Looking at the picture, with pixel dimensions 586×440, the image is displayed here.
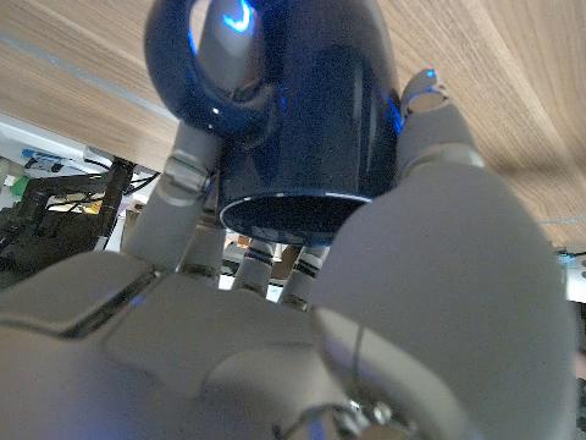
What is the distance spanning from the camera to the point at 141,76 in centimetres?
35.1

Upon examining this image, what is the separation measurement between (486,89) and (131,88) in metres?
0.437

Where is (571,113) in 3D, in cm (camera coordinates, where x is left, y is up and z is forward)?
(-30.8, 10.9, 29.6)

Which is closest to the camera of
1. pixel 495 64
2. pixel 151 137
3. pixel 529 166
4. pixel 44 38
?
pixel 495 64

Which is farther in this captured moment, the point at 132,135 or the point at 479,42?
the point at 132,135

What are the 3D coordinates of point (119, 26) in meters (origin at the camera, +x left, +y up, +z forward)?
(0.180, 0.185, 0.287)

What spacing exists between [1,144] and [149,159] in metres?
0.511

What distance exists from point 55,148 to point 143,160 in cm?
19.3

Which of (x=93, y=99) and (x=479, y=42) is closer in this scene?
(x=479, y=42)

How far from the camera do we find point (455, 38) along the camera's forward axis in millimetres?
242

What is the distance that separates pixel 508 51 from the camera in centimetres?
24.5

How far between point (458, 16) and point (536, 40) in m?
0.075

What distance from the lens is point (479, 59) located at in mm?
256

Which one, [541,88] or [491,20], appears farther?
[541,88]

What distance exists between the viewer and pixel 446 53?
256 mm

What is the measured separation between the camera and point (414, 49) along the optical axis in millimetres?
257

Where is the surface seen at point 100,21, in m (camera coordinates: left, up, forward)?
(0.197, 0.188, 0.286)

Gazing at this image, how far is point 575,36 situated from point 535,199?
0.347 metres

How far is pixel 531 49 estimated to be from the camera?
0.240 metres

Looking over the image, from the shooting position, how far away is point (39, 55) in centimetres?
34.6

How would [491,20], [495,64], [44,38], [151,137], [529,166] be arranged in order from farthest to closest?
[151,137] → [529,166] → [44,38] → [495,64] → [491,20]

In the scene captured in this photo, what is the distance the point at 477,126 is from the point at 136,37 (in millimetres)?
409

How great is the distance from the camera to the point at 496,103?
0.990 ft
